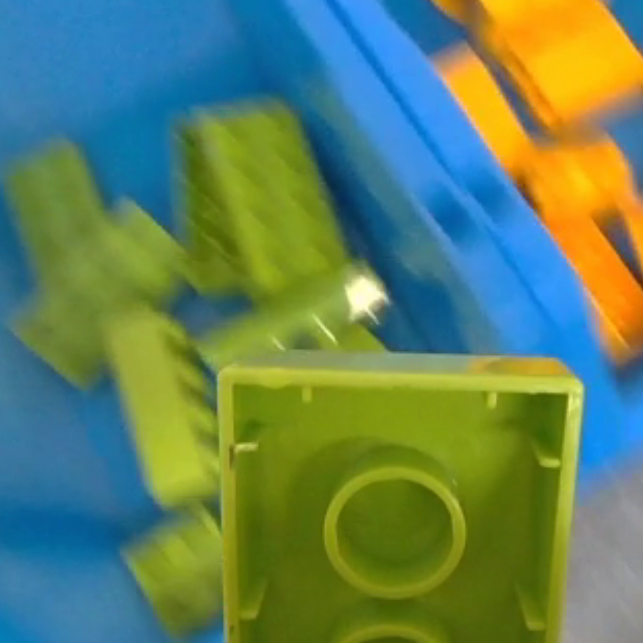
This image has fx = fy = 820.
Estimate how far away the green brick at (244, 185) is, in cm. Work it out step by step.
Actual span ≈ 6.6 cm
Edge pixels: (220, 110), (278, 291)
Apparent span = √((278 - 220)² + (291 - 110)²) = 190 px
Depth = focal length × actual span / apparent span = 820 × 6.6 / 190 = 28.5 cm
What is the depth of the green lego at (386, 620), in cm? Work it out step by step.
Actual span ≈ 3.2 cm
Edge pixels: (226, 620), (559, 620)
Apparent span = 559 - 226 = 333 px
Depth = focal length × actual span / apparent span = 820 × 3.2 / 333 = 7.9 cm
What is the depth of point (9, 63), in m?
0.283
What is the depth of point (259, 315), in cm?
27.2
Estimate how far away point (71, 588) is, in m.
0.231
